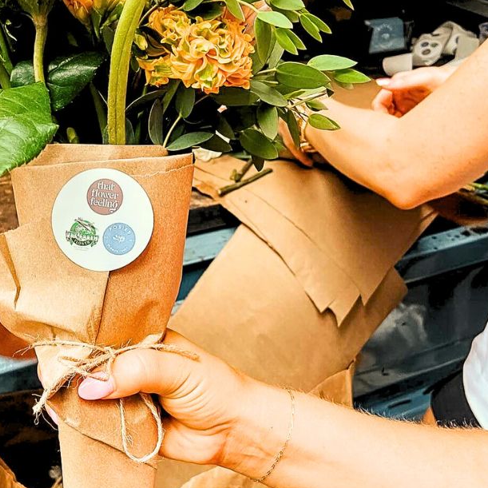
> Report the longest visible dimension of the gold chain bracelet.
Approx. 6.8 centimeters
